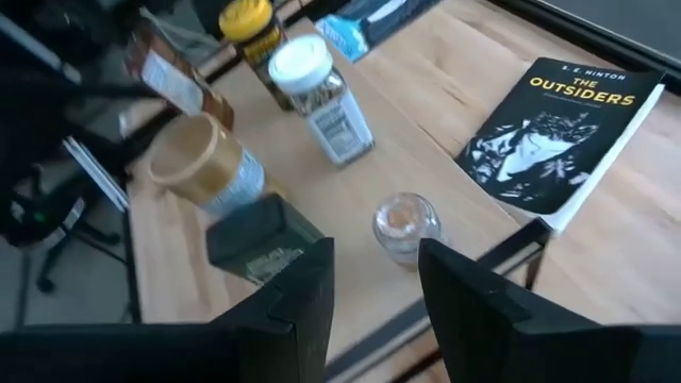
- What's the z-distance of the jar at <305, 76> from the camera?
- 0.233 m
- what length is the jar at <305, 76>
- 0.112 m
- Give your best guess for how wide the jar at <305, 76> is.
- 0.041 m
